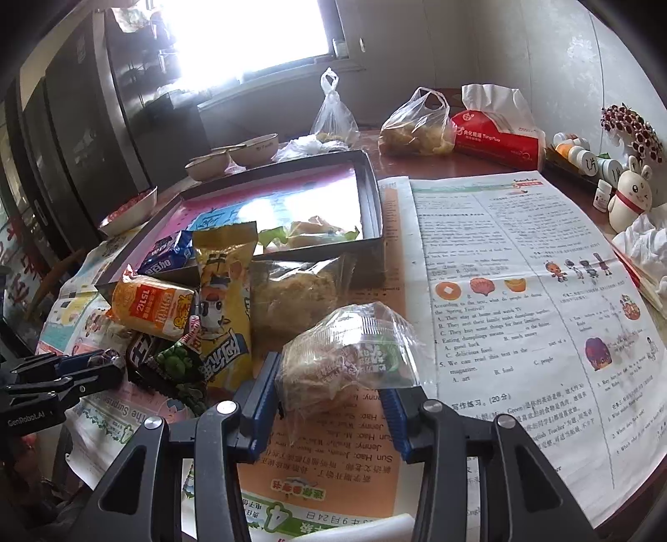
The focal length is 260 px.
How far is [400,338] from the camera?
0.323ft

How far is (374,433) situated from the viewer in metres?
0.108

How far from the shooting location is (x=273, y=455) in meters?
0.106

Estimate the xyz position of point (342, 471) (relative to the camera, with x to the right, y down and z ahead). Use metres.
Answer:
(0.006, 0.083, 0.097)

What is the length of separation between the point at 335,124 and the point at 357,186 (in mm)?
294

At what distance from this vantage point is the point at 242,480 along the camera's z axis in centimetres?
9.6

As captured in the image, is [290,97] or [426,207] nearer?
[426,207]

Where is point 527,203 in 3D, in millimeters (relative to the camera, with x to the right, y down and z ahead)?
(227, -102, 218)

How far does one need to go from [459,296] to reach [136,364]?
23.2 centimetres

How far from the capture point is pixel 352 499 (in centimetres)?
8.6

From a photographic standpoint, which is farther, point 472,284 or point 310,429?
point 472,284

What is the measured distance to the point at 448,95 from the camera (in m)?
0.804

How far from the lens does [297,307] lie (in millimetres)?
133

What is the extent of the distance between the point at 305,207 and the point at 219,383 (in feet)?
0.676

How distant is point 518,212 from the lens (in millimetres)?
215

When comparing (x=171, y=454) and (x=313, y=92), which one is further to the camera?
(x=313, y=92)

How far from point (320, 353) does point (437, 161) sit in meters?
0.391
